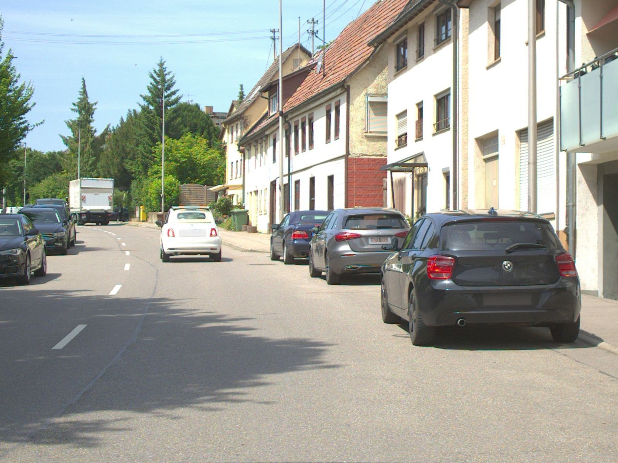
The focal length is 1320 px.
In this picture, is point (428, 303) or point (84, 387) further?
point (428, 303)

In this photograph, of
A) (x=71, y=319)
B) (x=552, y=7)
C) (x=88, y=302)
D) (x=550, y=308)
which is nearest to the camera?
(x=550, y=308)

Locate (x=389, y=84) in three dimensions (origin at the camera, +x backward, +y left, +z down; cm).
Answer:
(-4393, -266, -485)

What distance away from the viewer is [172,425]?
943cm

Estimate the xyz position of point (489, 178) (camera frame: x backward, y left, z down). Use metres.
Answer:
(-31.93, -4.34, -1.26)

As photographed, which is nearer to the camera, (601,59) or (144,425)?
(144,425)

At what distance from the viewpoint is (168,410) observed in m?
10.1

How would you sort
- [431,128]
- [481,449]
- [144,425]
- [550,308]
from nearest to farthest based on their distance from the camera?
1. [481,449]
2. [144,425]
3. [550,308]
4. [431,128]

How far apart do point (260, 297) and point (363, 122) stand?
22571mm

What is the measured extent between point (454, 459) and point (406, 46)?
3492 cm

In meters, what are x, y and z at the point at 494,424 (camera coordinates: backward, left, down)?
(-9.22, -1.29, 1.34)

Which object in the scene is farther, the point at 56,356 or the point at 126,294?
the point at 126,294

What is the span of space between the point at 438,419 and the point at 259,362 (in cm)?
388

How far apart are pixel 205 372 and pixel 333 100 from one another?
35.5m

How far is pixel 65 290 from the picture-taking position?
24.7 m

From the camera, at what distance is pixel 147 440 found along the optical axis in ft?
29.2

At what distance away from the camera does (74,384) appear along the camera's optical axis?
11.7 meters

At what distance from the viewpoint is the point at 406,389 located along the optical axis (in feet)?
36.1

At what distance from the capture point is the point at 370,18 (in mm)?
57681

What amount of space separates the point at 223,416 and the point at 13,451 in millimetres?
1831

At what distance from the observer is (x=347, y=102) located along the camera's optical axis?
45.7 metres

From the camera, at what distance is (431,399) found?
409 inches

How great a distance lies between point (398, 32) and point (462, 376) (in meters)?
29.6
